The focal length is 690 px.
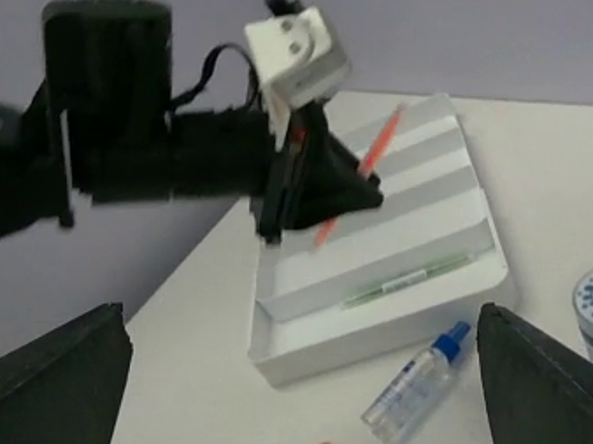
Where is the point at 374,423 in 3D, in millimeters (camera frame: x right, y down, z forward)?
(66, 171, 579)

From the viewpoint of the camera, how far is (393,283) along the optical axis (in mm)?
707

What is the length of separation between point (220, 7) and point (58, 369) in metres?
0.919

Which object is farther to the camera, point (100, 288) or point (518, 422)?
point (100, 288)

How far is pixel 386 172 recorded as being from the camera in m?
0.847

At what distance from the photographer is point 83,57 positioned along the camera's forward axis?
1.177 feet

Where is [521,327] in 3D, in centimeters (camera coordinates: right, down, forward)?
(4.1, 1.9, 12.4)

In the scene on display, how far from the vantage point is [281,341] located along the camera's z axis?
73.0 centimetres

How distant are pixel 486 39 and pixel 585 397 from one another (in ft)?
2.545

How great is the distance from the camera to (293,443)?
24.96 inches

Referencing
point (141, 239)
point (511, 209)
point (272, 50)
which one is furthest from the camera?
point (141, 239)

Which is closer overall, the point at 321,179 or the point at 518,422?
the point at 518,422

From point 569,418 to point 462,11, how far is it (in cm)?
77.1

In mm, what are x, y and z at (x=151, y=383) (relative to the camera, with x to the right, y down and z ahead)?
(-164, 184, 789)

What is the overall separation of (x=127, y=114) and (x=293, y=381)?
0.385 m

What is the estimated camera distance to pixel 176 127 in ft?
1.323

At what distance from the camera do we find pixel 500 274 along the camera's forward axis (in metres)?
0.652

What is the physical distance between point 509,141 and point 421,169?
0.107m

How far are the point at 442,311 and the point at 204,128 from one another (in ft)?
1.028

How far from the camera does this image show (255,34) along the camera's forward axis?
377 mm

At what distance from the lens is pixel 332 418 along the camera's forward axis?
63.3 cm

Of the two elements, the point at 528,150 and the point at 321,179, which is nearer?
the point at 321,179

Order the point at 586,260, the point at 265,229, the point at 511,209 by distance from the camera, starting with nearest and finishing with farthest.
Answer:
the point at 265,229, the point at 586,260, the point at 511,209
